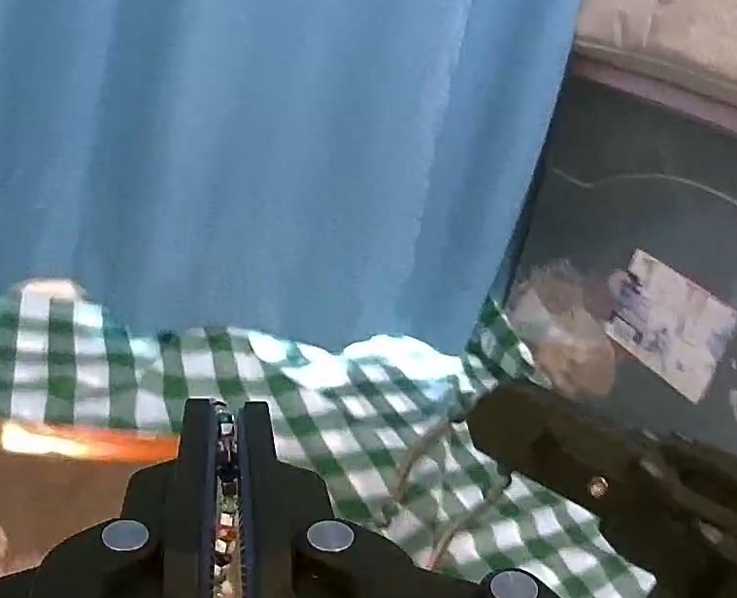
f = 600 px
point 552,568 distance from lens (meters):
0.500
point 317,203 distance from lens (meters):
0.602
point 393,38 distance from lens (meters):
0.549
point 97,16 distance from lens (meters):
0.469
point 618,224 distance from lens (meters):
0.679
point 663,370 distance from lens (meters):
0.616
